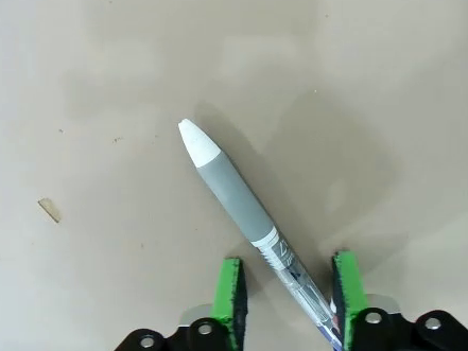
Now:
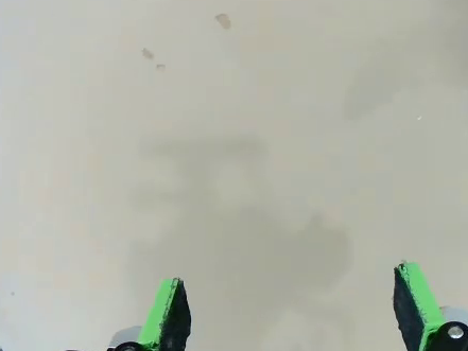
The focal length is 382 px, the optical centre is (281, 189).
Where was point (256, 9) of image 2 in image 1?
[90, 195]
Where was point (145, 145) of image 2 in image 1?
[8, 333]
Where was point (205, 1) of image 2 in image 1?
[16, 175]
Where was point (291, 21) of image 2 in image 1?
[149, 219]
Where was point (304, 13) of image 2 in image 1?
[169, 205]
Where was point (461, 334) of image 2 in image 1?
on the gripper
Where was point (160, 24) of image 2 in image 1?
out of view
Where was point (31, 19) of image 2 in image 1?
out of view
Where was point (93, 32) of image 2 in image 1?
out of view
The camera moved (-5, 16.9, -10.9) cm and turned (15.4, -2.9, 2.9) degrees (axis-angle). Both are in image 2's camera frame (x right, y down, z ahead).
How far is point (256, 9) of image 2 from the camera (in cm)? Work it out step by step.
In image 1: (90, 195)
Lens distortion: too large to triangulate
Depth ≈ 24.6 cm
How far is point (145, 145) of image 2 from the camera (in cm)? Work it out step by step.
In image 1: (8, 333)
Lens distortion: too large to triangulate
Depth ≈ 26.1 cm
